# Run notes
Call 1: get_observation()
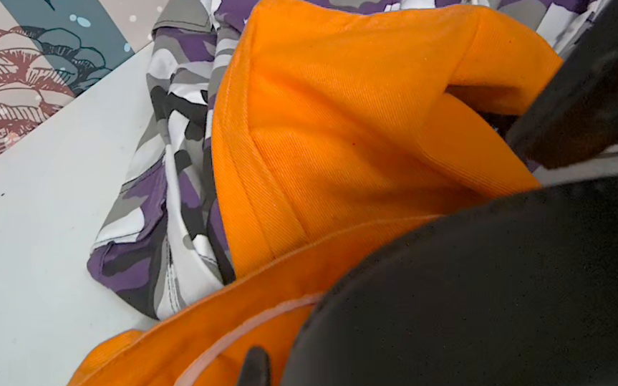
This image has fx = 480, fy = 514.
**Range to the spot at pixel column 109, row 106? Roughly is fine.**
499 millimetres.

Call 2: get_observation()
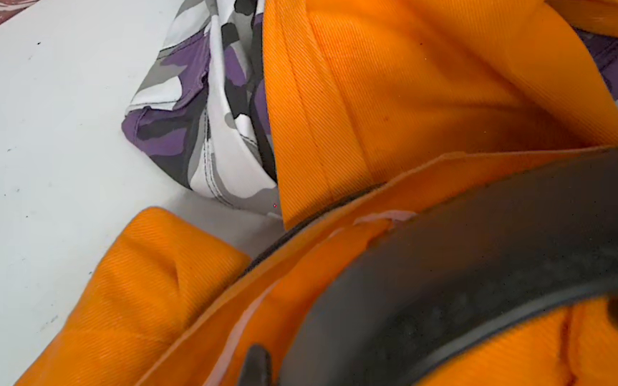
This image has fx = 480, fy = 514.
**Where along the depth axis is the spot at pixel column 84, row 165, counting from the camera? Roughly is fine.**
351 millimetres.

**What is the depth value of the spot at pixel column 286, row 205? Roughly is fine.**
237 millimetres.

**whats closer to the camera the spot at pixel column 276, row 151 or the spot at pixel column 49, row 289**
The spot at pixel column 276, row 151.

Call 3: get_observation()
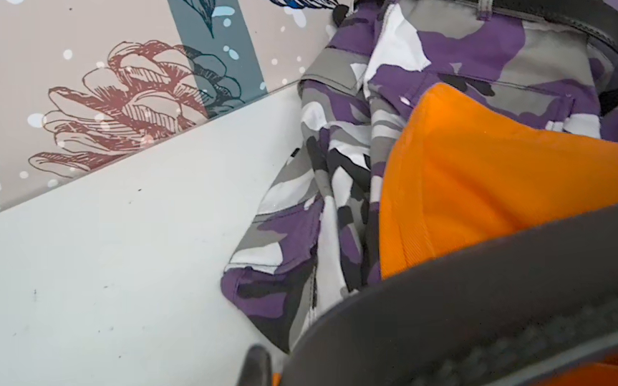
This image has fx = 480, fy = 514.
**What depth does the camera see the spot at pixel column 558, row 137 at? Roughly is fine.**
345 millimetres.

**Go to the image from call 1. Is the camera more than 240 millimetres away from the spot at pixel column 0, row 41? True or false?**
True.

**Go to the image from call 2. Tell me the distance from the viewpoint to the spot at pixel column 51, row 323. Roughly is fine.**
301 millimetres.

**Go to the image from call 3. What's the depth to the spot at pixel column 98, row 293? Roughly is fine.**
433 millimetres.

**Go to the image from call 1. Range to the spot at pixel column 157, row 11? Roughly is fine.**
585 millimetres.

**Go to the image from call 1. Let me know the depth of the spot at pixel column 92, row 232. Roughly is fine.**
398 millimetres.

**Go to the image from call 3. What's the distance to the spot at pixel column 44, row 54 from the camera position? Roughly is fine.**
518 millimetres.

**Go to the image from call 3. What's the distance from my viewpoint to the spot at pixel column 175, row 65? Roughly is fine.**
588 millimetres.

